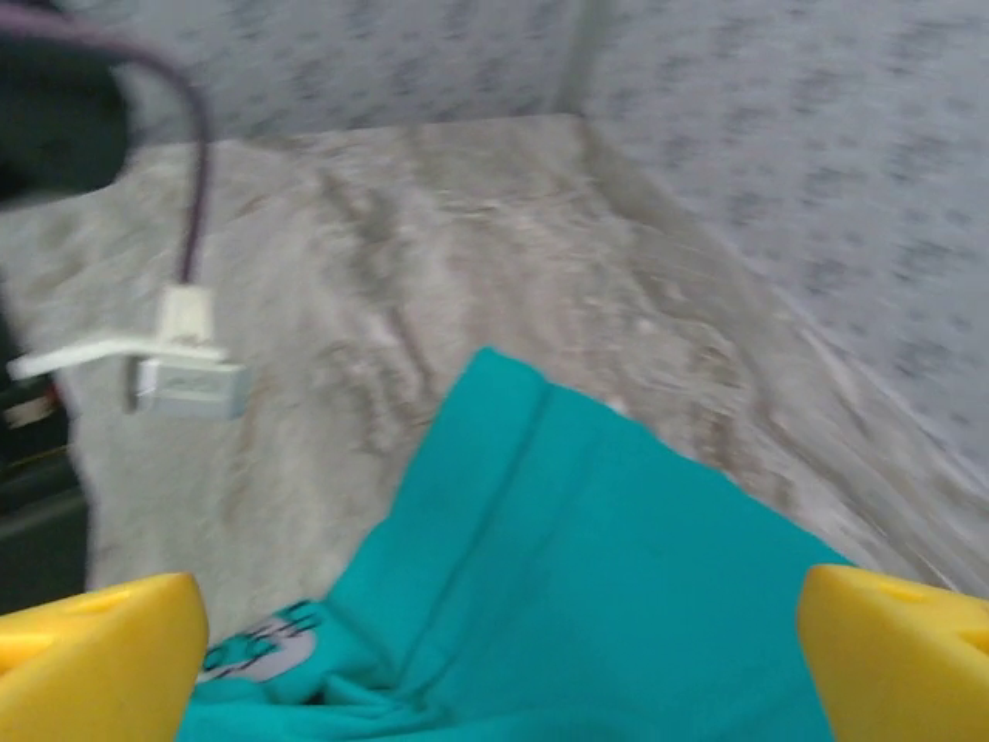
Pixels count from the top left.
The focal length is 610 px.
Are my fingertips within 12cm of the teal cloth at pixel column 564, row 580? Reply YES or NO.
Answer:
NO
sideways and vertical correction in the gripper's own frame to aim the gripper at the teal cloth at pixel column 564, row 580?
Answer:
right 4.1cm and down 19.5cm
